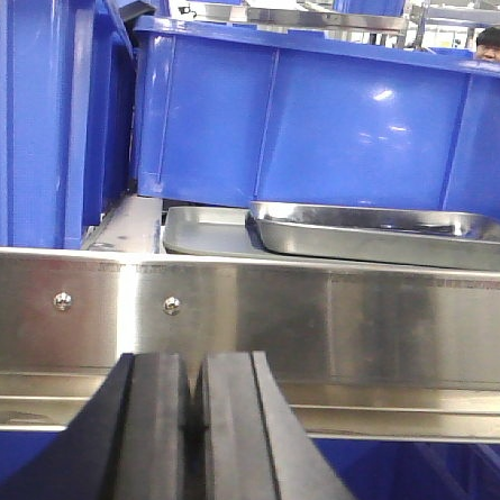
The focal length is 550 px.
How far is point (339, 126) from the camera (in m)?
0.549
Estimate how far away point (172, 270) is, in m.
0.301
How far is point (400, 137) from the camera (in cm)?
55.9
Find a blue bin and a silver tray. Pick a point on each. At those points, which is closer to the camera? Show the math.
Blue bin: pixel (247, 116), depth ≈ 54.3 cm
Silver tray: pixel (427, 239), depth ≈ 41.3 cm
Compare the depths: 41.3 < 54.3
Closer: silver tray
